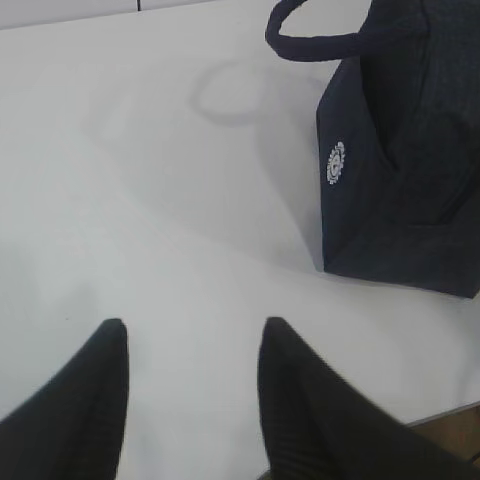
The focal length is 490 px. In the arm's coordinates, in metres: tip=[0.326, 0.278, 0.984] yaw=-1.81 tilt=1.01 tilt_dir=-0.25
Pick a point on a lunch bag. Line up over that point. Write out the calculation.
Lunch bag: at (410, 169)
Going straight down, the gripper lands: below the picture
Offset right in the picture ≈ 0.122 m
Offset up in the picture ≈ 0.139 m
Picture right, in the arm's axes = (cos(yaw), sin(yaw)) = (cos(-1.81), sin(-1.81)) = (-0.237, -0.972)
Picture up, in the arm's axes = (-sin(yaw), cos(yaw)) = (0.972, -0.237)
Move = offset right · picture right + offset up · picture up = 0.122 · (-0.237, -0.972) + 0.139 · (0.972, -0.237) = (0.106, -0.152) m
Goal = tip + move = (0.326, 0.278) + (0.106, -0.152) = (0.432, 0.126) m
Length of the move = √(0.106² + (-0.152)²) = 0.185 m
Lined up already (within 0.02 m)? 0.185 ≥ 0.02, so no
